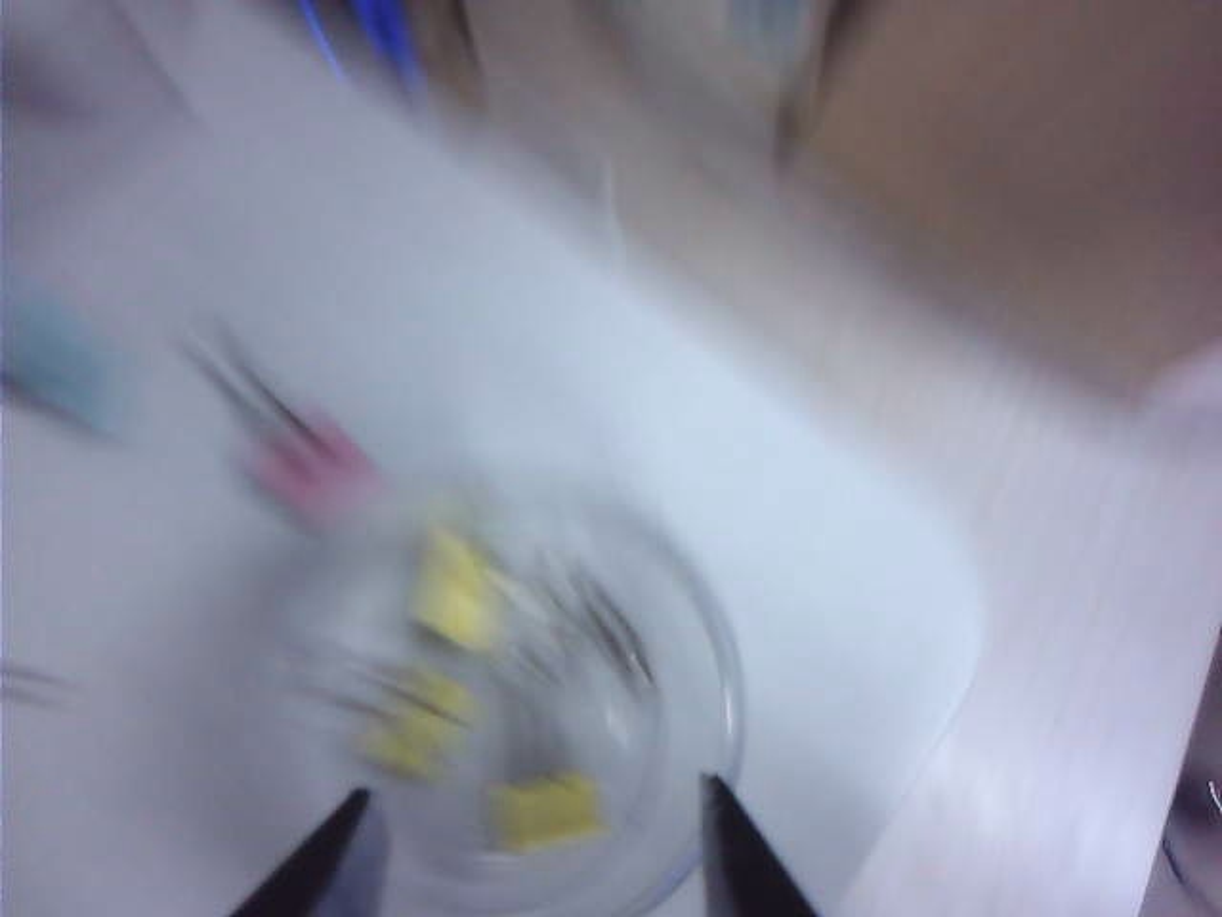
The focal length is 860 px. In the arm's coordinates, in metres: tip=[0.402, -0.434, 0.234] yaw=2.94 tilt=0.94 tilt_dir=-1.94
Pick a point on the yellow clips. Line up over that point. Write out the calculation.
Yellow clips: at (545, 812)
Where the gripper would land: (456, 829)
Error right in the picture ≈ 0.024 m
Error up in the picture ≈ 0.005 m
Picture right, in the arm's axes = (cos(yaw), sin(yaw)) = (cos(2.94), sin(2.94)) = (-0.980, 0.200)
Picture up, in the arm's axes = (-sin(yaw), cos(yaw)) = (-0.200, -0.980)
Move = error right · picture right + error up · picture up = 0.024 · (-0.980, 0.200) + 0.005 · (-0.200, -0.980) = (-0.025, 0.000) m
New position = tip + move = (0.402, -0.434) + (-0.025, 0.000) = (0.377, -0.434) m
Length of the move = √((-0.025)² + 0.000²) = 0.025 m
Already lined up (within 0.02 m)? 0.025 ≥ 0.02, so no
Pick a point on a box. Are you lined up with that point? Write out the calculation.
Box: at (669, 633)
Where the gripper would land: (456, 829)
Error right in the picture ≈ 0.058 m
Error up in the picture ≈ 0.056 m
Picture right, in the arm's axes = (cos(yaw), sin(yaw)) = (cos(2.94), sin(2.94)) = (-0.980, 0.200)
Picture up, in the arm's axes = (-sin(yaw), cos(yaw)) = (-0.200, -0.980)
Move = error right · picture right + error up · picture up = 0.058 · (-0.980, 0.200) + 0.056 · (-0.200, -0.980) = (-0.068, -0.043) m
New position = tip + move = (0.402, -0.434) + (-0.068, -0.043) = (0.334, -0.477) m
Length of the move = √((-0.068)² + (-0.043)²) = 0.080 m
Lined up (within 0.02 m)? 0.080 ≥ 0.02, so no
